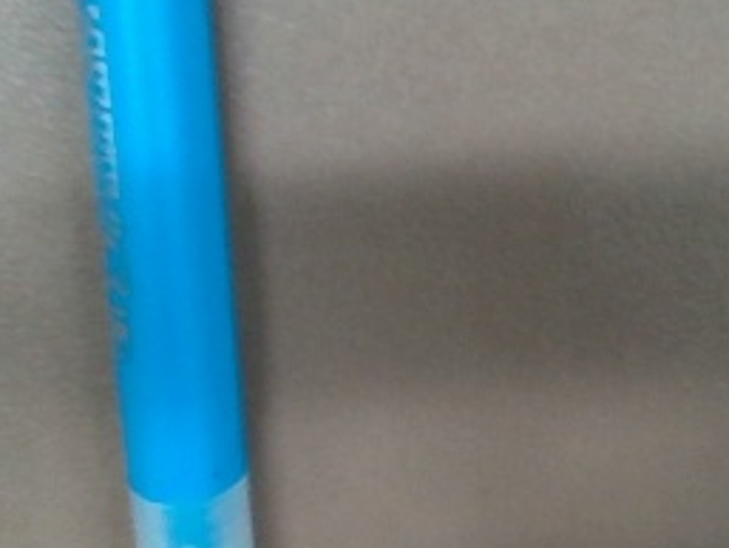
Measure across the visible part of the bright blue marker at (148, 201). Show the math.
Actual size ≈ 1.5 cm
Opposite edges: (99, 207), (229, 193)
Apparent size = √((229 − 99)² + (207 − 193)²) = 131 px
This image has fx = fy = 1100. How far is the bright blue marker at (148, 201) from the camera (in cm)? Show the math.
Depth = focal length × actual size / apparent size = 1100 × 1.5 / 131 = 12.6 cm
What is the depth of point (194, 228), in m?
0.130
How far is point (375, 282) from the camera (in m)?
0.142
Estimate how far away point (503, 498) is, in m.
0.148
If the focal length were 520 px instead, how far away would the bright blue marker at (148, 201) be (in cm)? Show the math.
Depth = focal length × actual size / apparent size = 520 × 1.5 / 131 = 6.0 cm
